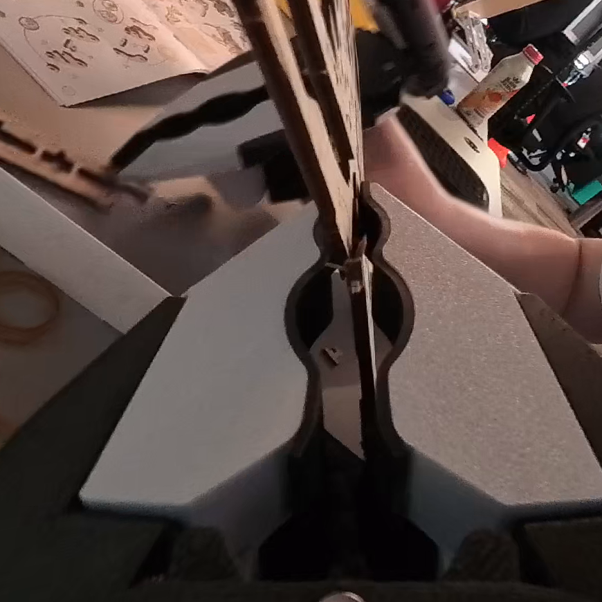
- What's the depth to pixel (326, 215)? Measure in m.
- 0.095 m
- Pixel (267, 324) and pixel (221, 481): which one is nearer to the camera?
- Pixel (221, 481)
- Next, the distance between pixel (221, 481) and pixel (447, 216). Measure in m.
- 0.334 m
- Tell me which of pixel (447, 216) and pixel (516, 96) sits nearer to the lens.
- Pixel (447, 216)
